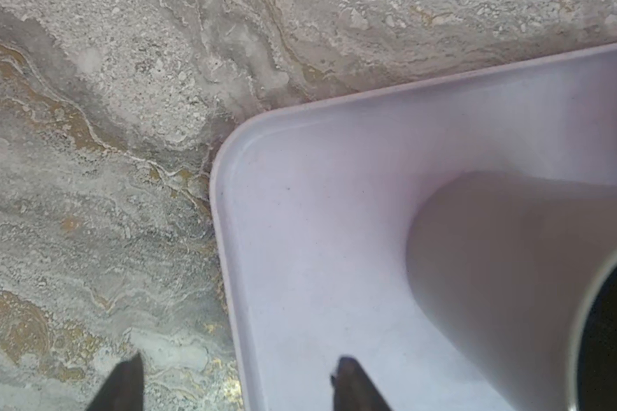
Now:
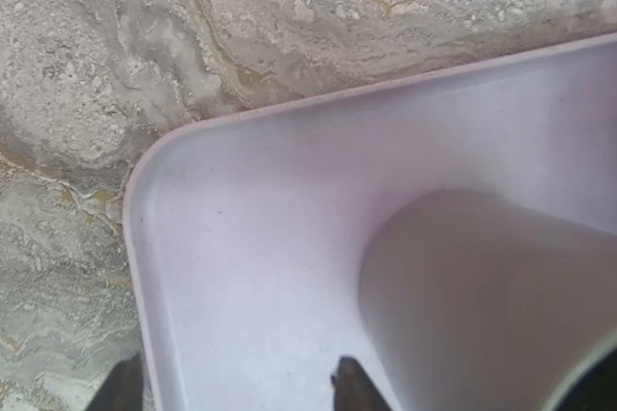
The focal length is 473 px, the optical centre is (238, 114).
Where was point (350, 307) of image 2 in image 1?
[399, 270]
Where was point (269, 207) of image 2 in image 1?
[330, 184]
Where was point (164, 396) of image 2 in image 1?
[241, 346]
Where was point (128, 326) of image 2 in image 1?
[206, 287]
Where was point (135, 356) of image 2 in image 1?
[211, 314]
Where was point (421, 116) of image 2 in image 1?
[458, 109]
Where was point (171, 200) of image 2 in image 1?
[246, 177]
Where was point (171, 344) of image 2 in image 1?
[245, 302]
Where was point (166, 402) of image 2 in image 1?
[243, 351]
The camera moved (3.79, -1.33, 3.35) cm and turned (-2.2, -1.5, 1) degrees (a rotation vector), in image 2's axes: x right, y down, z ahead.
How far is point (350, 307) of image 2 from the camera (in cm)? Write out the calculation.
Same point in image 1: (399, 270)
Lens distortion: small, but non-square pixels can throw off triangulation
Depth ~ 19.2 cm
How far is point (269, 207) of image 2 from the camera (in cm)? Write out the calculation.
Same point in image 1: (330, 184)
Lens distortion: small
With the camera's turn undone = (330, 184) rotated by (2.2, 1.5, -1) degrees = (343, 164)
Parallax in x = 343 - 269 = 74 px
Pixels from centre = 343 - 238 = 105 px
Depth = (focal length * move right - pixels from centre * move ahead) / parallax = (473 * 3.79 - 105 * 3.35) / 74 = (1792.67 - 351.75) / 74 = 1440.92 / 74 = 19.5 cm
